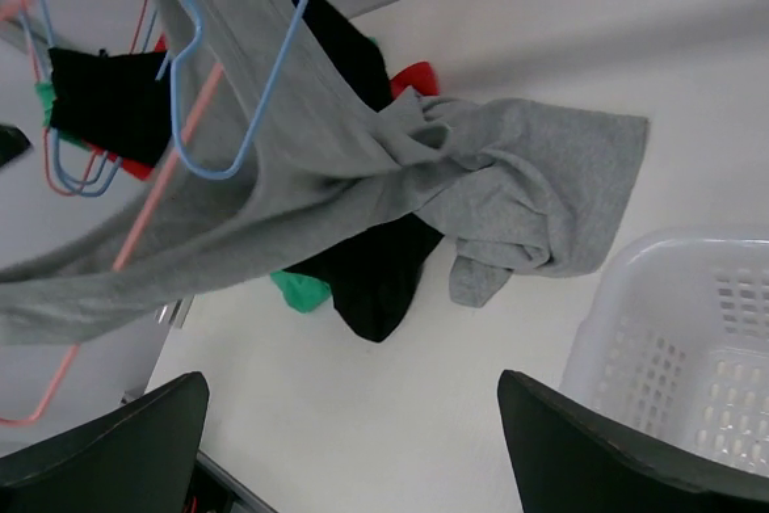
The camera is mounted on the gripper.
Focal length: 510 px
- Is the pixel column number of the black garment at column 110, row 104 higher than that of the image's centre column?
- no
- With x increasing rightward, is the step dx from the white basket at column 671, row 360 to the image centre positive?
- no
